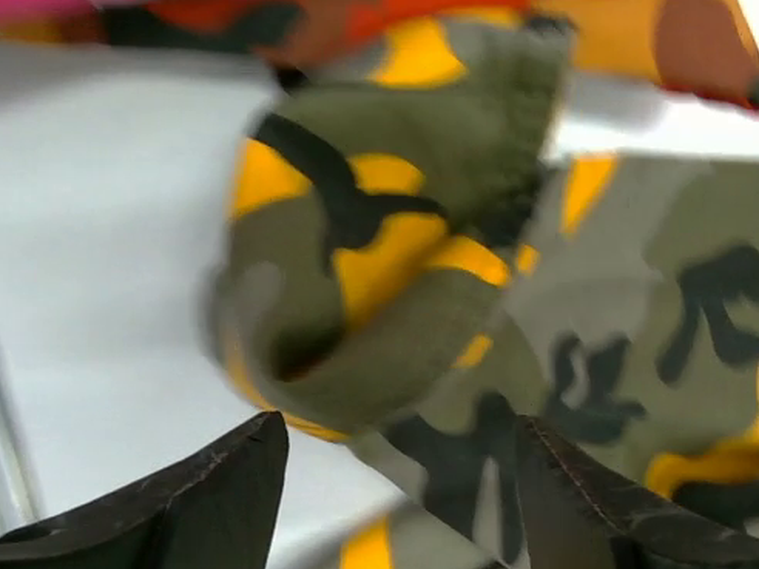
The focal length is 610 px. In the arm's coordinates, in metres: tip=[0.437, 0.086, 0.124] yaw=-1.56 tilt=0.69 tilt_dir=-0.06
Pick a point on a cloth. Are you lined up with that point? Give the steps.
Cloth: pixel (701, 316)
Where the gripper would land if lowered vertically: (397, 391)
Offset right in the picture: about 0.119 m
Offset up in the picture: about 0.018 m
Picture right, in the arm's axes = (cos(yaw), sin(yaw)) = (cos(-1.56), sin(-1.56)) = (0.011, -1.000)
Picture up, in the arm's axes = (-sin(yaw), cos(yaw)) = (1.000, 0.011)
Move = offset right * picture right + offset up * picture up = 0.119 * (0.011, -1.000) + 0.018 * (1.000, 0.011) = (0.019, -0.119) m
Goal = tip + move = (0.437, 0.086) + (0.019, -0.119) = (0.456, -0.033) m
Distance to move = sqrt(0.019^2 + (-0.119)^2) = 0.121 m
Lined up (within 0.02 m)? 0.121 >= 0.02, so no
